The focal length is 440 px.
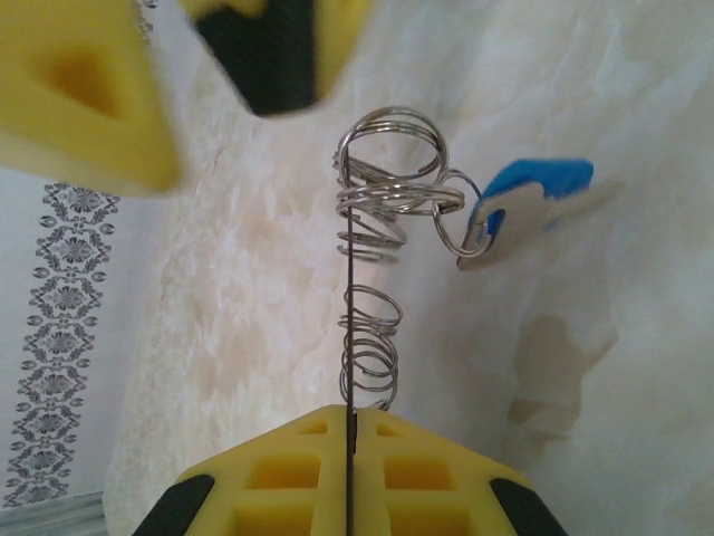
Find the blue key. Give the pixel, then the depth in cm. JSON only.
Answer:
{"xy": [567, 176], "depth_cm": 11.0}

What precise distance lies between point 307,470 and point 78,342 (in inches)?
21.92

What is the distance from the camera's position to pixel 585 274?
134 millimetres

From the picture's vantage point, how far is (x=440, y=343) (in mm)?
175

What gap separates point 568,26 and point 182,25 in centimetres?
41.4

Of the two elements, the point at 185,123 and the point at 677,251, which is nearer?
the point at 677,251

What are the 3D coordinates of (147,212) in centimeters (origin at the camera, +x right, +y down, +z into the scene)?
(-23.1, -6.8, 50.1)

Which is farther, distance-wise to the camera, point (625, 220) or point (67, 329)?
point (67, 329)

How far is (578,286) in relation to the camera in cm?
13.6

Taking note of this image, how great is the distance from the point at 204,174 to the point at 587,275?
0.33 meters

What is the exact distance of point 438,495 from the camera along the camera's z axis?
0.197 feet

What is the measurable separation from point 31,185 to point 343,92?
372 millimetres

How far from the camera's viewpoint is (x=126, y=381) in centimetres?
53.4

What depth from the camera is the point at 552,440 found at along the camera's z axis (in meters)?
0.14

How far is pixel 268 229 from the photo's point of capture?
28.9 centimetres

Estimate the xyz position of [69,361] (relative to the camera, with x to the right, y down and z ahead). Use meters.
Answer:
(-0.341, 0.109, 0.529)

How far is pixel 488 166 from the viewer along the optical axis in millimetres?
164

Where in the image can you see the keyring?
[347, 290]

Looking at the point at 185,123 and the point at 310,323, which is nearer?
the point at 310,323
